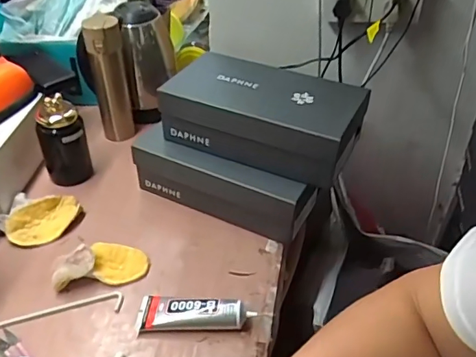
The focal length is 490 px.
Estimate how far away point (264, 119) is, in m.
0.74
